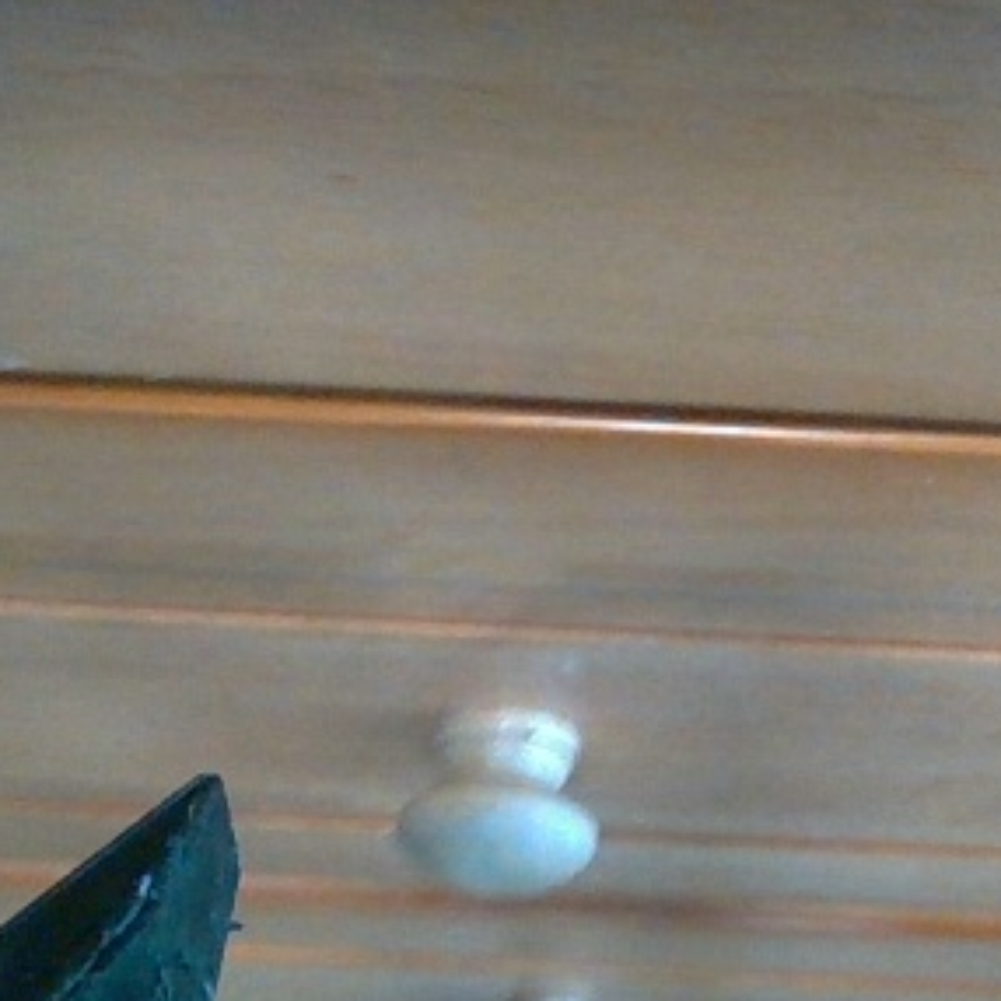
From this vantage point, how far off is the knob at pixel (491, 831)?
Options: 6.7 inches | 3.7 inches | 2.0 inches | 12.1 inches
6.7 inches
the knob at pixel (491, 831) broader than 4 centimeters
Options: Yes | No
No
